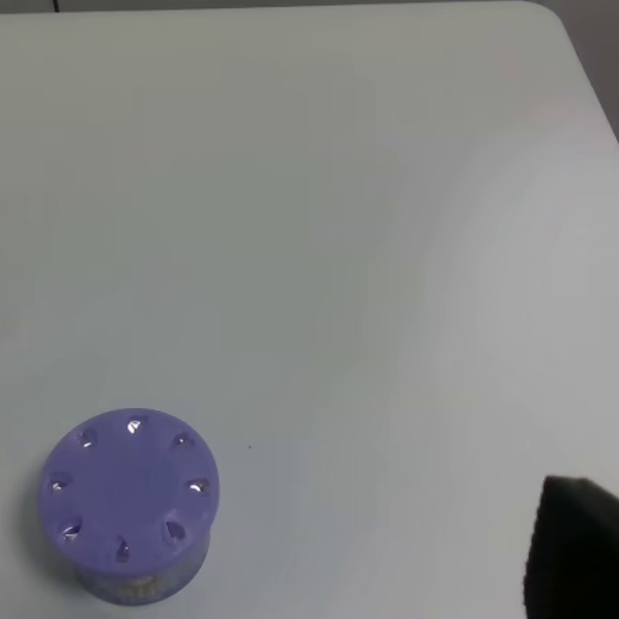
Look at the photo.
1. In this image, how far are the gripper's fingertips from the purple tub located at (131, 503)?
23.4 cm.
